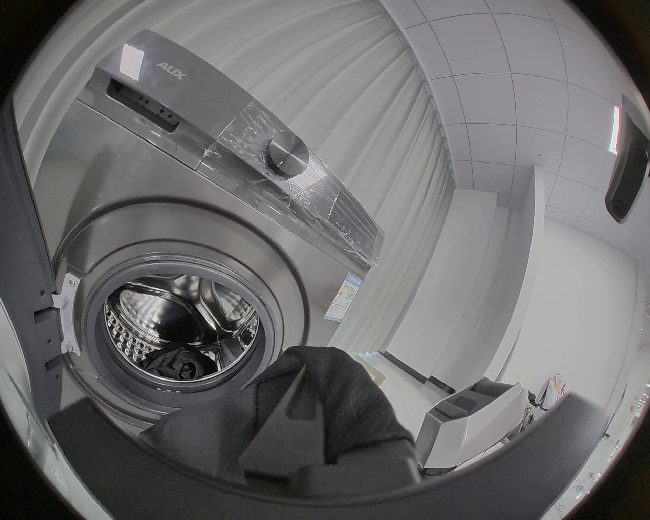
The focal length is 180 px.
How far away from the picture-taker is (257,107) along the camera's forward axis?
17.1 cm

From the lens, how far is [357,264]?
37.0cm

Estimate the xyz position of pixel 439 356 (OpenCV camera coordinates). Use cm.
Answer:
(142.8, 121.7, 178.6)

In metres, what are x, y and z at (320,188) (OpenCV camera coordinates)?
(-0.008, -0.109, 0.258)

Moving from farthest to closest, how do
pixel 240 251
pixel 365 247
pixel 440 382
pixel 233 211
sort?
pixel 440 382, pixel 365 247, pixel 240 251, pixel 233 211

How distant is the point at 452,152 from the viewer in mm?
1810

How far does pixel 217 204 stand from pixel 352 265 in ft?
0.873

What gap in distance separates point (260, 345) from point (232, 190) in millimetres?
279

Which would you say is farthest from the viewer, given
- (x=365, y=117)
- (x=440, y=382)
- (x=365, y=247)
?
(x=440, y=382)

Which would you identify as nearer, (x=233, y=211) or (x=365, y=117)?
(x=233, y=211)

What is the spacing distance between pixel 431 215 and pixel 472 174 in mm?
1082

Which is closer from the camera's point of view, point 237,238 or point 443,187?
point 237,238

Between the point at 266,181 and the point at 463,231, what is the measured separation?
285.1cm

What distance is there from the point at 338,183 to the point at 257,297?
8.93 inches

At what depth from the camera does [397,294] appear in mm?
1860

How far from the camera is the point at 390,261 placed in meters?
1.533

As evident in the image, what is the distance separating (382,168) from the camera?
1120 mm

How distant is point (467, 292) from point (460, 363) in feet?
3.044

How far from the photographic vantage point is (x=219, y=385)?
0.978 ft

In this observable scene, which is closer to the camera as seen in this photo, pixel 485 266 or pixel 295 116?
pixel 295 116

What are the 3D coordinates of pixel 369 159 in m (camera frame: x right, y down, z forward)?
(0.284, -0.646, 1.022)

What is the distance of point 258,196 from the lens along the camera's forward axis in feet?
0.678

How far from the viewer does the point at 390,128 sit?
1055 mm
